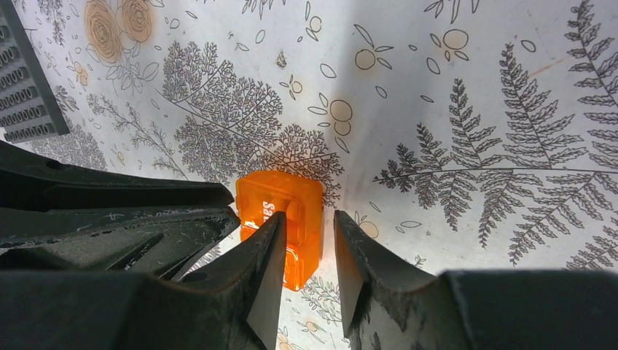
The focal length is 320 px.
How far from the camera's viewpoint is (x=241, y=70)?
0.16m

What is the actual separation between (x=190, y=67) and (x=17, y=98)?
0.24 meters

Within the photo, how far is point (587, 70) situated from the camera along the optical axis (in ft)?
0.31

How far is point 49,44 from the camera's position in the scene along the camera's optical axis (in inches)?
9.77

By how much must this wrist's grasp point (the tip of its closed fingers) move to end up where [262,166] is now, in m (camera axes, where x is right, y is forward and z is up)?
(-0.027, 0.029, 0.025)

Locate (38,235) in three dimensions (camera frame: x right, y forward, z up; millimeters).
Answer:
(-99, 113, -21)

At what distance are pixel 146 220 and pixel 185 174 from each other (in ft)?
0.29

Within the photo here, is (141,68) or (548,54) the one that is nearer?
(548,54)

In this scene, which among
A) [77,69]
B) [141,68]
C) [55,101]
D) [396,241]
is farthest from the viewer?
[55,101]

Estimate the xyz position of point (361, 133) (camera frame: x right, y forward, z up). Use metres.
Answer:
(0.022, 0.140, 0.020)

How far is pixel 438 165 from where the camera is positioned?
12.8cm

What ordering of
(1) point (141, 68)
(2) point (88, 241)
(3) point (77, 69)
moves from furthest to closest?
1. (3) point (77, 69)
2. (1) point (141, 68)
3. (2) point (88, 241)

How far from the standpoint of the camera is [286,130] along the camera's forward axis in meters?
0.16

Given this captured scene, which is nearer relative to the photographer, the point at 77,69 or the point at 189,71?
the point at 189,71

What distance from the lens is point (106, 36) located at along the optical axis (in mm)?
207

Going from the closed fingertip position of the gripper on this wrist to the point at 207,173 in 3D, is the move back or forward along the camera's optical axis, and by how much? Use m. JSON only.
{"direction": "forward", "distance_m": 0.057}

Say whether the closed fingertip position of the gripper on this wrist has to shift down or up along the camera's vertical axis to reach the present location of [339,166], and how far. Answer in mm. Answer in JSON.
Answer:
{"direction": "up", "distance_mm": 24}

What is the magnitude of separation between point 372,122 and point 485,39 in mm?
50

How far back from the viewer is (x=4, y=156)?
0.440 feet

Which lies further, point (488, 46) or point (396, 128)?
point (396, 128)

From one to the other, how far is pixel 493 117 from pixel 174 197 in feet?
0.48

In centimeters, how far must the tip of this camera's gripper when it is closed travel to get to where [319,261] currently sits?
4.1

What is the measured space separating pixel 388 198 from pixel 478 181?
38mm

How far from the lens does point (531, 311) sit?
32 mm

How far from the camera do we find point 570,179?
107 mm

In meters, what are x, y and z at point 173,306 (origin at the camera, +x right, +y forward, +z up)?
(-0.017, 0.038, -0.015)

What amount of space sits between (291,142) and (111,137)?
0.18m
